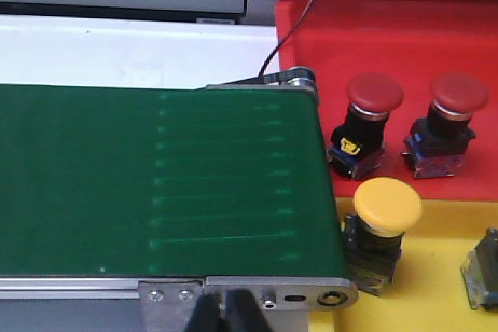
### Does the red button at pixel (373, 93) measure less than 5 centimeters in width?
Yep.

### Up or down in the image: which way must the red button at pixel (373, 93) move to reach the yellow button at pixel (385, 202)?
Down.

